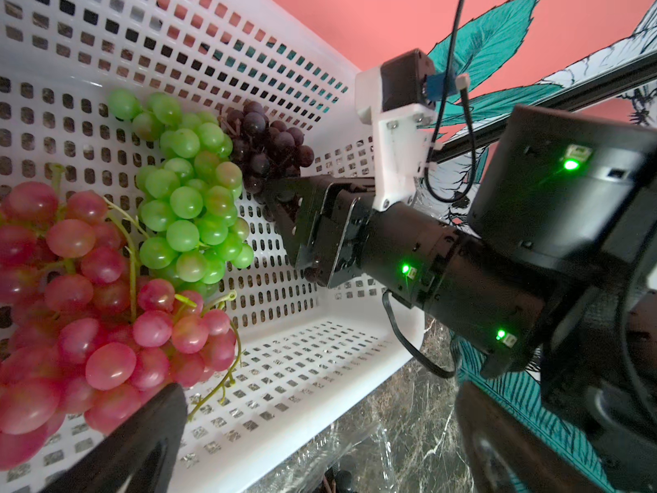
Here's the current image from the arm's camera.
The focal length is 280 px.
In this image, the depth of pixel [488, 289] is roughly 14 cm.
In the comparison between pixel [597, 31] and pixel [162, 306], the closer to the camera is pixel [162, 306].
The real-world distance between pixel [245, 323] and pixel [162, 306] is approximately 11 cm.
